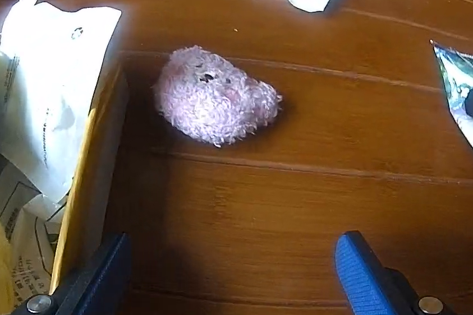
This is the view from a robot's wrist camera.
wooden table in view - true
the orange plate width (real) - no orange plate in this image
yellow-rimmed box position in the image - [87, 160]
